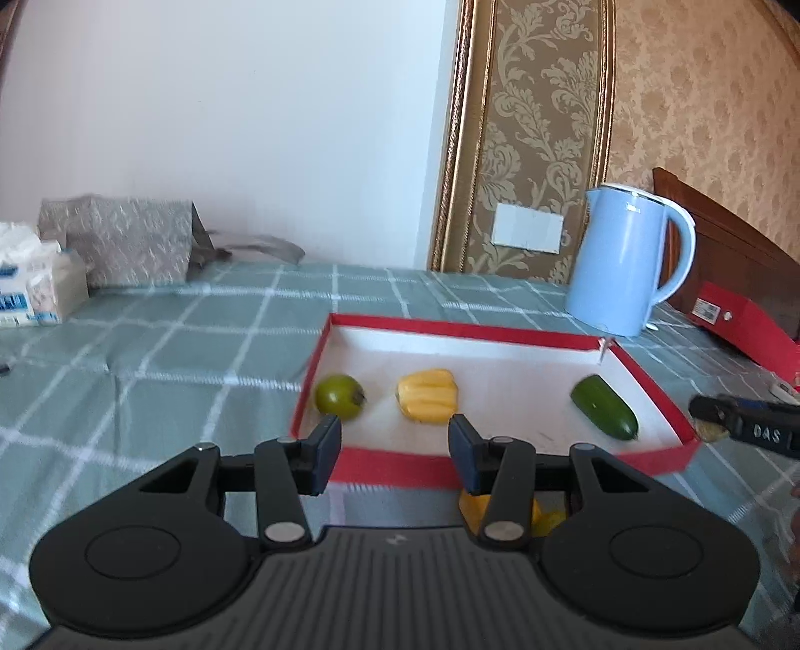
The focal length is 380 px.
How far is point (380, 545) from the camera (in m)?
0.06
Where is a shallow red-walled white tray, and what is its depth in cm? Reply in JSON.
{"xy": [515, 378], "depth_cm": 34.9}
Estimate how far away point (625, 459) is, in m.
0.21
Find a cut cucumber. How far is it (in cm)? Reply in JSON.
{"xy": [593, 396], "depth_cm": 28.8}
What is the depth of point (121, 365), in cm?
27.8
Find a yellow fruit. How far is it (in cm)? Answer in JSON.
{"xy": [429, 393], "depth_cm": 27.2}
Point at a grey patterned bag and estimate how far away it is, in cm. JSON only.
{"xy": [131, 242], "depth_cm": 42.3}
